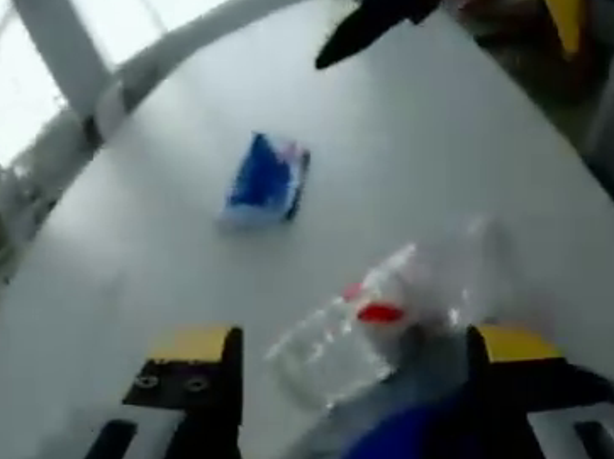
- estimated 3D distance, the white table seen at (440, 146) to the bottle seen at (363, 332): 23.9 cm.
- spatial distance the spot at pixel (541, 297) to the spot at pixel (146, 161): 78.6 cm.
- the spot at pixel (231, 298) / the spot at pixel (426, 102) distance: 33.4 cm.
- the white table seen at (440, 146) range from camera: 35.4 cm.
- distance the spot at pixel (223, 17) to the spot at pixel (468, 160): 230.0 cm.
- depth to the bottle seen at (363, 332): 19.8 cm.
